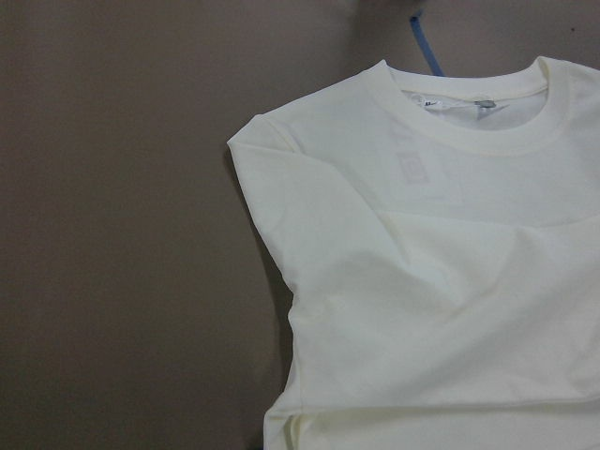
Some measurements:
What depth does the camera see point (408, 124) at?
=> roughly 35.3 centimeters
Now find how far point (261, 273) is from point (407, 140).
=> roughly 16.3 centimeters
Estimate the camera's range to point (217, 184).
=> roughly 30.2 centimeters
How far from the camera would you say point (418, 194) is?
=> roughly 32.0 centimeters
